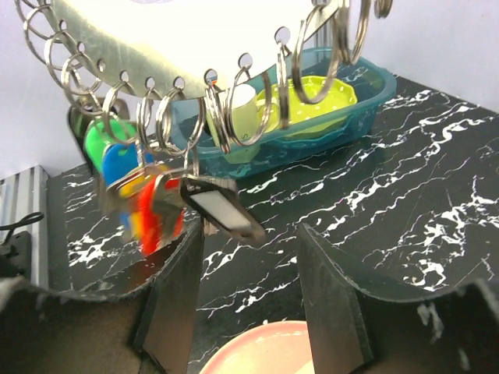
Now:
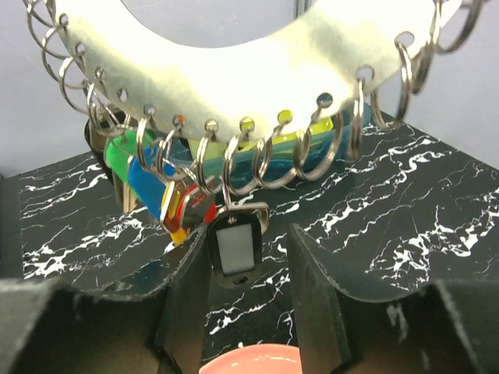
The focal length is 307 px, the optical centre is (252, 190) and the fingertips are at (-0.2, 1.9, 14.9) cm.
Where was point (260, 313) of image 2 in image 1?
[284, 292]
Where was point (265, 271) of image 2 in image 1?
[289, 251]
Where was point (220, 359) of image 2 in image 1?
[244, 335]
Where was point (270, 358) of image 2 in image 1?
[294, 334]
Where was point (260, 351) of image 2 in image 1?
[284, 328]
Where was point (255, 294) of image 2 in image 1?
[279, 274]
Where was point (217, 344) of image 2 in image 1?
[243, 322]
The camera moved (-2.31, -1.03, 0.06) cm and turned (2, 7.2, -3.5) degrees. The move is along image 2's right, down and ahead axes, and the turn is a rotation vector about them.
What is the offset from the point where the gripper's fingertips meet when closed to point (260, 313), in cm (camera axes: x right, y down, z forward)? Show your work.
Same point in image 1: (284, 292)
Lens distortion: small
Corrected for the turn = (284, 292) rotated by (-2, -7.2, 3.5) degrees = (239, 304)
Disparity in x = 239 − 260 = -21 px
Pixels from centre = 239 − 252 = -13 px
Depth = (focal length × move right − pixels from centre × move ahead) / disparity = (307 × (-2.31) − (-13) × 0.06) / (-21) = (-709.17 − (-0.78)) / (-21) = -708.39 / (-21) = 33.7 cm
Right of the camera ≈ 0.8 cm
Down from the camera ≈ 13.7 cm
From the fingertips = (right, down, depth) − fingertips = (0.8, 13.7, 33.7) − (-0.2, 1.9, 14.9) = (1.0, 11.8, 18.8) cm
Between the fingers? no
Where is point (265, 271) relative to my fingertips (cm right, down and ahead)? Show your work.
Same point in image 1: (289, 251)
Lens distortion: small
Corrected for the turn = (289, 251) rotated by (-2, -7.2, 3.5) degrees = (246, 263)
Disparity in x = 246 − 265 = -19 px
Pixels from centre = 246 − 252 = -6 px
Depth = (focal length × move right − pixels from centre × move ahead) / disparity = (307 × (-2.31) − (-6) × 0.06) / (-19) = (-709.17 − (-0.36)) / (-19) = -708.81 / (-19) = 37.3 cm
Right of the camera = (x − centre x) × depth / focal length = (265 − 252) × 37.3 / 307 = 1.6 cm
Down from the camera = (y − centre y) × depth / focal length = (271 − 190) × 37.3 / 307 = 9.8 cm
From the fingertips = (right, down, depth) − fingertips = (1.6, 9.8, 37.3) − (-0.2, 1.9, 14.9) = (1.8, 7.9, 22.4) cm
Between the fingers? no
